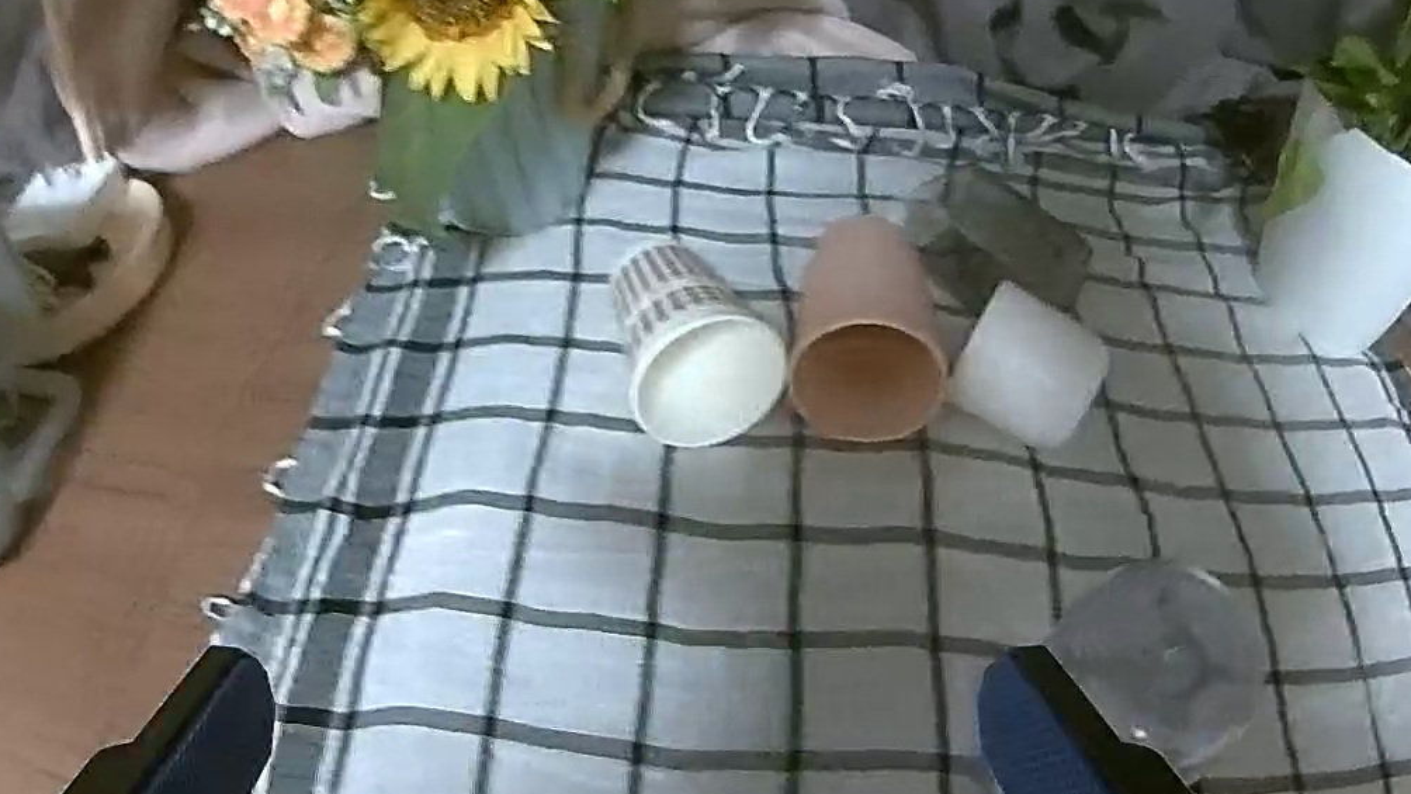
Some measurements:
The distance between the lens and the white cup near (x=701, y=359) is 0.386 m.
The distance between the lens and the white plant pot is 0.365 m.
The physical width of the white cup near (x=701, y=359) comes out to 0.065 m.
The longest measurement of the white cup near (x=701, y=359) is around 0.097 m.
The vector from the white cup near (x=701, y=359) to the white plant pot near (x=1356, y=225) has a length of 0.408 m.
